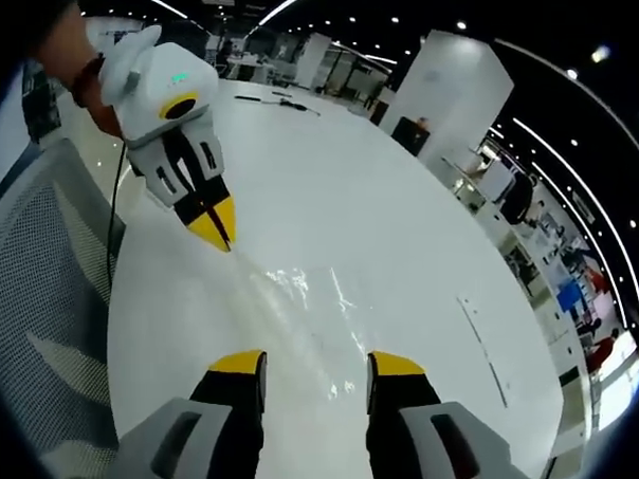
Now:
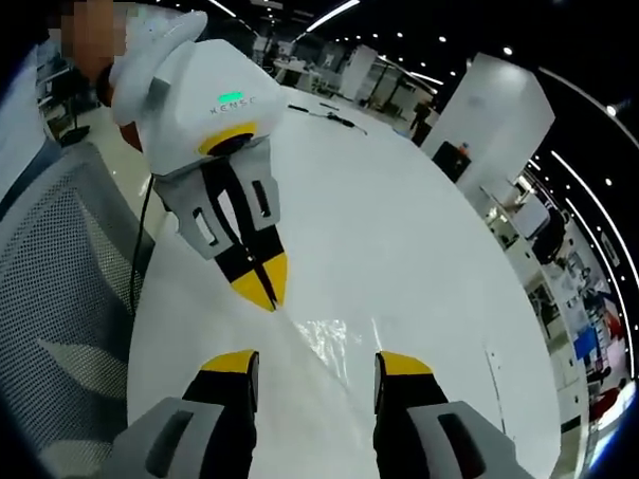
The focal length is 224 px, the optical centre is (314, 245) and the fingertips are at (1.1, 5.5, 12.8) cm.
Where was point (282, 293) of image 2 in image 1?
[233, 232]
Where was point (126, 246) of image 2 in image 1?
[101, 231]
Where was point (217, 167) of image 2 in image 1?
[173, 136]
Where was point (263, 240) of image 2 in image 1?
[212, 188]
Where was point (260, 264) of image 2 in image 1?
[211, 208]
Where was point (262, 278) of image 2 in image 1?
[215, 220]
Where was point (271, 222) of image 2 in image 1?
[217, 173]
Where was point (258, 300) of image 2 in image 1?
[214, 241]
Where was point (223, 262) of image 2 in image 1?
[181, 209]
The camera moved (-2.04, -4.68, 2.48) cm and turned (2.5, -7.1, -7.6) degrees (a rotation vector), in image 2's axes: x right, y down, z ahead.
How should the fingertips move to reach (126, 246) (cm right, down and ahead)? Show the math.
In image 1: (101, 231)
Lens distortion: too large to triangulate
Estimated depth ~ 19.5 cm
Right of the camera ~ -22.1 cm
Down from the camera ~ 0.1 cm
Offset = (right, down, depth) - fingertips = (-22.1, 0.1, 19.5) - (1.1, 5.5, 12.8) = (-23.2, -5.4, 6.7) cm
Would closing now pinch that exact spot? no
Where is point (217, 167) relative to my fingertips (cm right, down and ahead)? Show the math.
In image 1: (173, 136)
Lens distortion: too large to triangulate
Estimated depth ~ 13.3 cm
Right of the camera ~ -6.5 cm
Down from the camera ~ -5.2 cm
Offset = (right, down, depth) - fingertips = (-6.5, -5.2, 13.3) - (1.1, 5.5, 12.8) = (-7.6, -10.7, 0.5) cm
Would closing now pinch that exact spot? no
